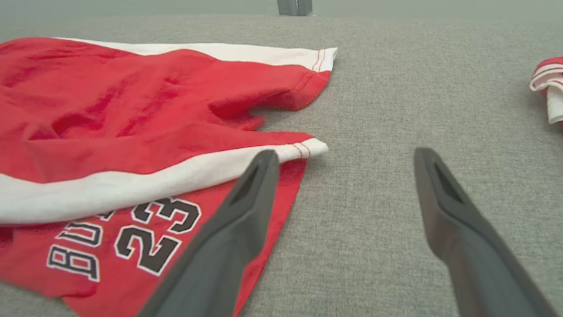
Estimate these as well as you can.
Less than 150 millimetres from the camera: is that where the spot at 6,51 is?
Nope
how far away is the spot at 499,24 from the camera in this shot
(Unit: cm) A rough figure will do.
31 centimetres
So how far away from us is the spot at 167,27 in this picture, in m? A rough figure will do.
0.37 metres
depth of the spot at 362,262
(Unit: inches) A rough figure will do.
6 inches
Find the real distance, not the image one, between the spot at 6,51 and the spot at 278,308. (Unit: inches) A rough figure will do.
12 inches
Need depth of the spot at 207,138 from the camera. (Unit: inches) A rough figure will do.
8 inches
